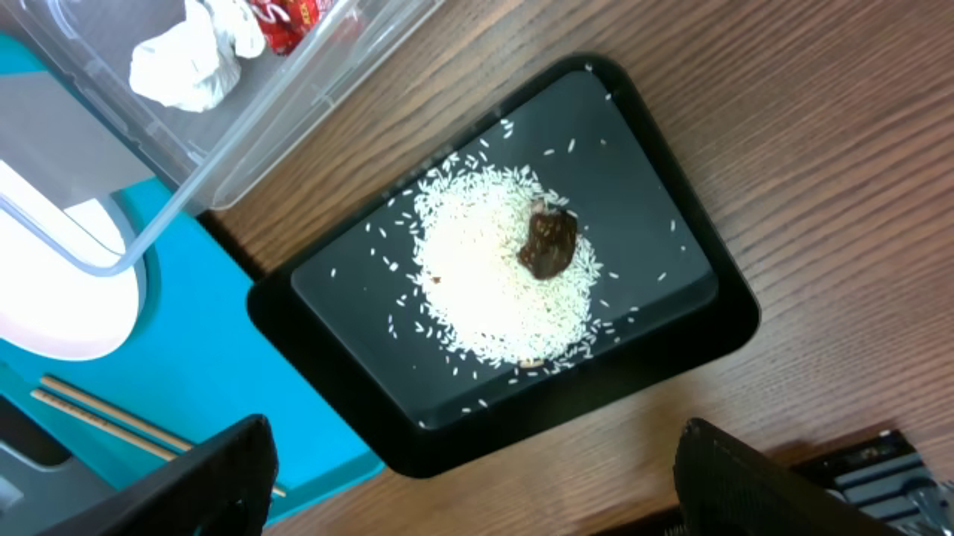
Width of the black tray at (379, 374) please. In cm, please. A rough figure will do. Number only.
19
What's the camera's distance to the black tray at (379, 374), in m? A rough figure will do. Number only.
0.37
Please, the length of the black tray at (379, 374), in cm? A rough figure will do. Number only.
27
